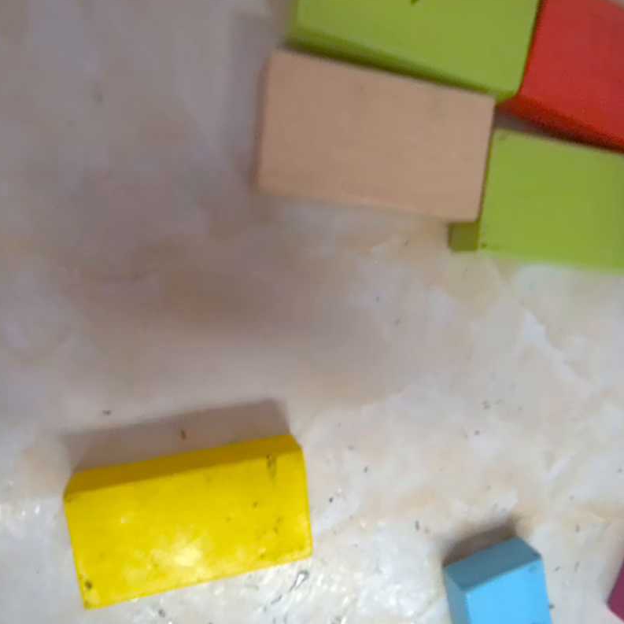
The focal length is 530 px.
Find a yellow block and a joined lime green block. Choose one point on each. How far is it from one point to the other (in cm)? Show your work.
Yellow block: pixel (193, 518), depth ≈ 13.5 cm
Joined lime green block: pixel (419, 0), depth ≈ 12.7 cm
Gap across the image ≈ 13.0 cm
Depth gap = 13.5 − 12.7 = 0.8 cm
Straight-line distance = √(gap across the image² + depth gap²) = √(13.0² + 0.8²) = 13.0 cm
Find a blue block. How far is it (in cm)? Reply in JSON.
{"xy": [497, 584], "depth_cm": 16.3}
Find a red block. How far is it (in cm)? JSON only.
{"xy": [618, 85], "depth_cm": 14.3}
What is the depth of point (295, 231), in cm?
14.4
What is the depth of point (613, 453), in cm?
18.1
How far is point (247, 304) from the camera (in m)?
0.144
